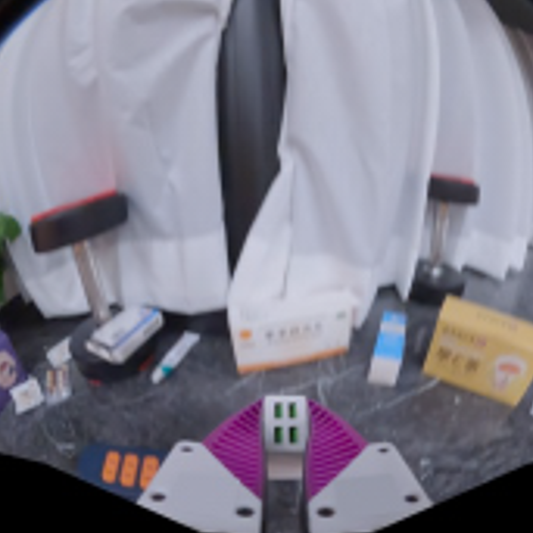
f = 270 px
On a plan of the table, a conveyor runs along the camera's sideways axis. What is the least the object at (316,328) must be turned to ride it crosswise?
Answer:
approximately 79 deg
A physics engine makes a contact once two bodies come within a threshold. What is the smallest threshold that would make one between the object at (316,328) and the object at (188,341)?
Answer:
approximately 9.3 cm
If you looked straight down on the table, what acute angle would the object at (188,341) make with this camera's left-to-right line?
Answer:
approximately 75 deg
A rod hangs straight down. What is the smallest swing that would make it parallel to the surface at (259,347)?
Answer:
approximately 2 deg
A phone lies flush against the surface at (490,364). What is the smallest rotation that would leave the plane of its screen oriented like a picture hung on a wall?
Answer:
approximately 1 deg
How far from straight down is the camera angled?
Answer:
approximately 69 deg
